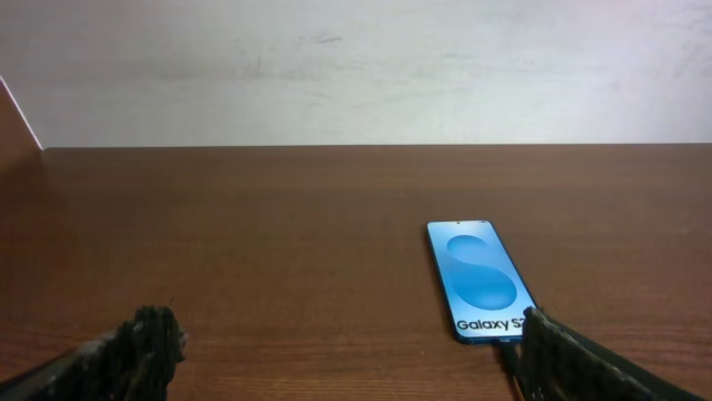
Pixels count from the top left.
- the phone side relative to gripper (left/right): right
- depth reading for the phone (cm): 31.8
